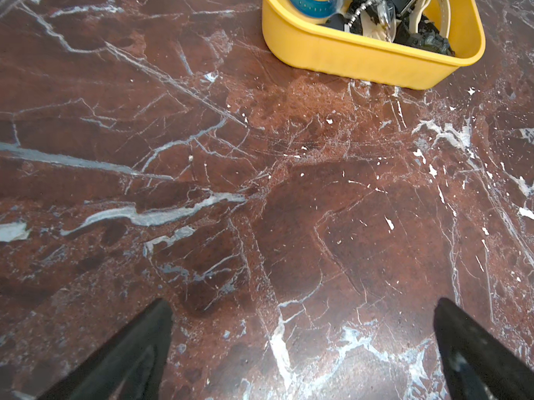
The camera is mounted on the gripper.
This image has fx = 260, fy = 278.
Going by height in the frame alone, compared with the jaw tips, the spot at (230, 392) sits lower.
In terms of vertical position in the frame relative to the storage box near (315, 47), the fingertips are further down.
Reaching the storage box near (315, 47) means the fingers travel 1.0 cm to the right, 7.1 cm up and 19.8 cm forward.
